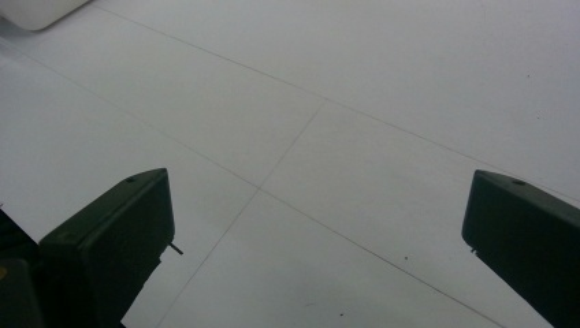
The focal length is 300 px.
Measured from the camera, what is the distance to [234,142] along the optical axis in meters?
0.228

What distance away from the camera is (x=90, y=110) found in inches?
10.21

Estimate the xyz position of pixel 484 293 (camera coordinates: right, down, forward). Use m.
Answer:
(0.107, 0.071, 0.161)

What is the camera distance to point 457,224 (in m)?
0.180

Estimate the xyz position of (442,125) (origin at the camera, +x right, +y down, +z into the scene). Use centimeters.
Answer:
(11.3, -2.9, 21.9)

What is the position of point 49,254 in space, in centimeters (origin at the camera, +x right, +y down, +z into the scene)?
(-4.3, 1.6, 5.3)

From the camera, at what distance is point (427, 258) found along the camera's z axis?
172 mm

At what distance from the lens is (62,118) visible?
258 millimetres

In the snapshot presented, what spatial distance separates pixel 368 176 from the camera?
203 mm

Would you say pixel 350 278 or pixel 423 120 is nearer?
pixel 350 278

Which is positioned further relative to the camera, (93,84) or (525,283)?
(93,84)

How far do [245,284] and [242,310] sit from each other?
14 millimetres

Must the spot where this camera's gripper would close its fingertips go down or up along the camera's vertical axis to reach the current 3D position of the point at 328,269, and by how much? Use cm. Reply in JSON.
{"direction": "down", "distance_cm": 5.6}

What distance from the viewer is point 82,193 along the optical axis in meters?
0.216

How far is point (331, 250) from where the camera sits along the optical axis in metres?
0.180

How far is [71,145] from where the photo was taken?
9.48 inches

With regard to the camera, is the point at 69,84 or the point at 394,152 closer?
the point at 394,152

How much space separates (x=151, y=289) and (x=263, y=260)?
0.069 meters

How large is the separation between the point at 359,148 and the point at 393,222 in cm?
5.8

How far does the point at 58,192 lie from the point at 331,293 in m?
0.209

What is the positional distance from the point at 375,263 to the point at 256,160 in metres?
0.105

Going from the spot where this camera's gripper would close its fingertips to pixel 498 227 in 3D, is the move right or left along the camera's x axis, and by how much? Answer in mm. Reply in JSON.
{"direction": "right", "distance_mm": 47}

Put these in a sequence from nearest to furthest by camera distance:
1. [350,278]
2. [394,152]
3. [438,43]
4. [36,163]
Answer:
1. [350,278]
2. [394,152]
3. [36,163]
4. [438,43]

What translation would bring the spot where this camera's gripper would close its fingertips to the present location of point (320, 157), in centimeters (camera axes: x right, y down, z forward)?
(1.4, -1.1, 10.2)

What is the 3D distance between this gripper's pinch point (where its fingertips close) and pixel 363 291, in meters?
0.091

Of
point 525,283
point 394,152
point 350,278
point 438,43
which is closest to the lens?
point 525,283

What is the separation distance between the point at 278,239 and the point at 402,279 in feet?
0.249
